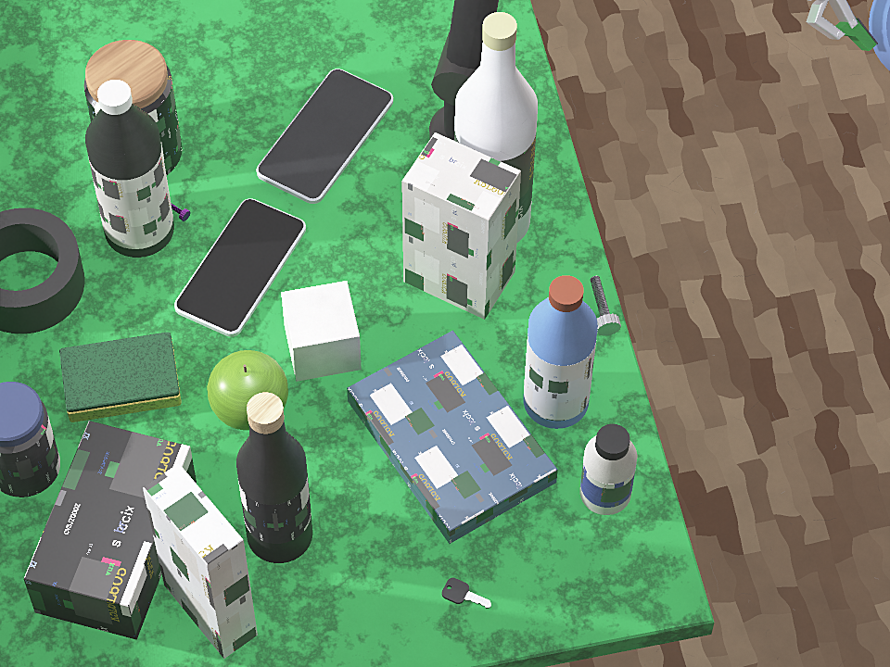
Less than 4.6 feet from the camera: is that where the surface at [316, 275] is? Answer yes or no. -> no
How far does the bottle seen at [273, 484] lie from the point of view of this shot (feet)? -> Close to 6.6 feet.
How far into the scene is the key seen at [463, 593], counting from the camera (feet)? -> Roughly 6.9 feet from the viewpoint.
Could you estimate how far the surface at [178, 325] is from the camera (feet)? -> Looks like 7.4 feet.
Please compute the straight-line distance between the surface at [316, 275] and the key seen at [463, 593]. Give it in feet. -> About 1.2 feet, straight-line.
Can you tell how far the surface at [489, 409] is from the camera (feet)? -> Close to 7.2 feet.
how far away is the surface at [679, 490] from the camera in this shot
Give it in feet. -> 10.4 feet or so.
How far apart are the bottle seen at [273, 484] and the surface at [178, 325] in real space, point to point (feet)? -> 1.0 feet
